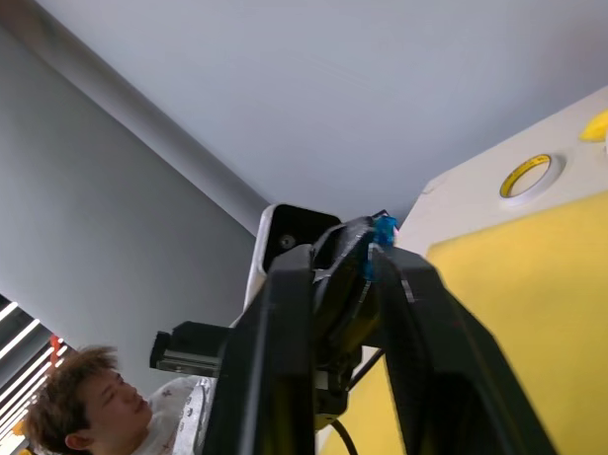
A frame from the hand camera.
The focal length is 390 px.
<question>Tell me which of the blue chip located at (386, 228) and the surface at (115, 417) is more distant from the lens.</question>
<answer>The surface at (115, 417).</answer>
<question>Looking at this photo, what's the depth of the surface at (407, 316)?</question>
<answer>7.0cm.</answer>
<question>What is the distance between the camera and the surface at (183, 364)?</question>
<answer>15.6cm.</answer>
<question>The surface at (566, 169) — depth?</question>
<answer>52.2cm.</answer>
<question>is the surface at (426, 275) closer than 11cm to the camera</question>
<answer>Yes.</answer>
<question>What's the distance from my viewpoint to the surface at (388, 269)?</question>
<answer>8.5cm.</answer>
